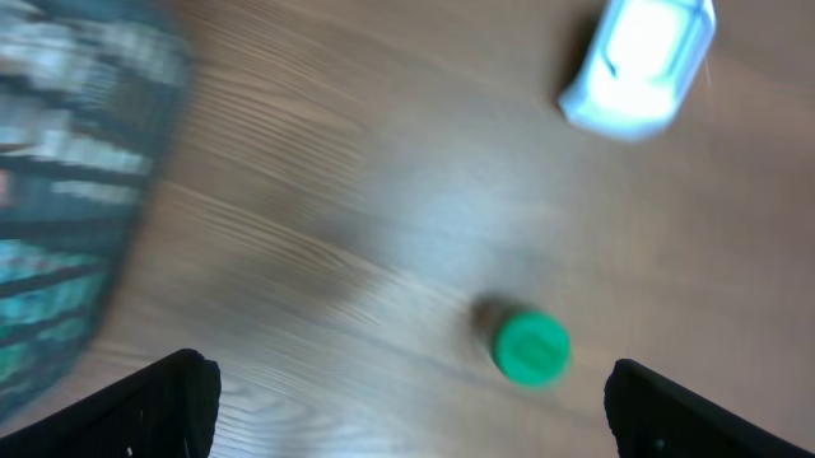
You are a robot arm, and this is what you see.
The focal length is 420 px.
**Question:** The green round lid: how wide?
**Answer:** 6.5 centimeters

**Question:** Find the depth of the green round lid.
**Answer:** 35.5 centimeters

